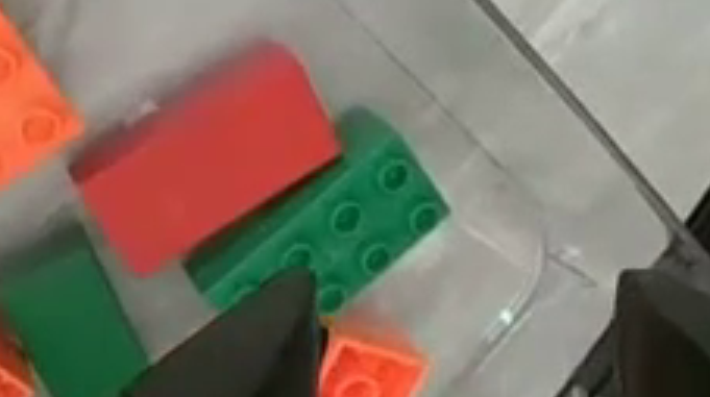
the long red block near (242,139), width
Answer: Around 0.032 m
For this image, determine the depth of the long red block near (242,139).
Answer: Around 0.243 m
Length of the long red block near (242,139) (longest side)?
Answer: Around 0.059 m
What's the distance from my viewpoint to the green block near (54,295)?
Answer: Around 0.238 m
